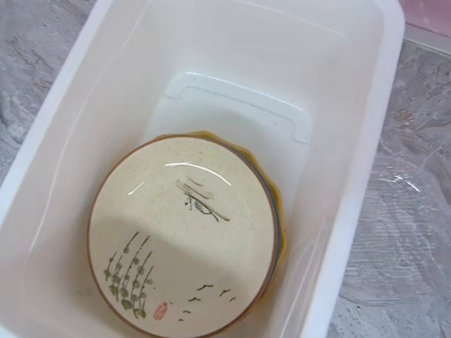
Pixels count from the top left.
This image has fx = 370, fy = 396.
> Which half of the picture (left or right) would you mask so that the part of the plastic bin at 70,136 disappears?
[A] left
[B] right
A
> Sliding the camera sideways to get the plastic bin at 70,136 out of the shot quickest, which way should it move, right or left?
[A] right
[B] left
A
